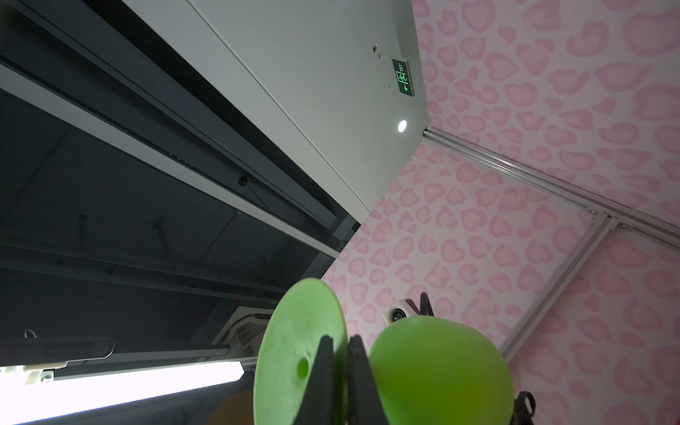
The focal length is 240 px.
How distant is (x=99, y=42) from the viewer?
4.335 feet

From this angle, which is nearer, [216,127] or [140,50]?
[140,50]

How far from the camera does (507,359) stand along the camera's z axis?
595 mm

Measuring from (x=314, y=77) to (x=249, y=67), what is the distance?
47.4 cm

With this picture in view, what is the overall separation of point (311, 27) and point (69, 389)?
183.4 centimetres

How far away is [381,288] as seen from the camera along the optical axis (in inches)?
32.53

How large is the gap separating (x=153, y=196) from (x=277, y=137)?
4.389ft

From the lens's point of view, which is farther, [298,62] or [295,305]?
[298,62]

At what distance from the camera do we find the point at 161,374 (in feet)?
1.974

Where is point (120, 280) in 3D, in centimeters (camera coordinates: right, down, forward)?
(-159.7, 46.4, 174.0)

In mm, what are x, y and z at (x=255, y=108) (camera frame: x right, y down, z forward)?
(-556, -640, 1583)

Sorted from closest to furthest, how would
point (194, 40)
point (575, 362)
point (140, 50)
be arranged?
point (575, 362)
point (194, 40)
point (140, 50)

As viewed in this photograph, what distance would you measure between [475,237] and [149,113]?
7.600 feet

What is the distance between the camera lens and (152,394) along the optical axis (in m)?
0.557

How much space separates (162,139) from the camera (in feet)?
6.539

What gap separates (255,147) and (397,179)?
168.7 cm

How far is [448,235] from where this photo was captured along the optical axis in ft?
2.578

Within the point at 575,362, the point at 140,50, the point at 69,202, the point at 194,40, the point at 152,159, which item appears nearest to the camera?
the point at 575,362

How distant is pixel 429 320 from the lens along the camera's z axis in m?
0.110

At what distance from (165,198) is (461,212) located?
8.215ft

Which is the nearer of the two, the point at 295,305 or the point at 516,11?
the point at 295,305

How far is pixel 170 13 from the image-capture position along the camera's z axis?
1123 mm

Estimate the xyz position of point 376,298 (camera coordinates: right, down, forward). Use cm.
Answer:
(12.3, 27.4, 82.2)
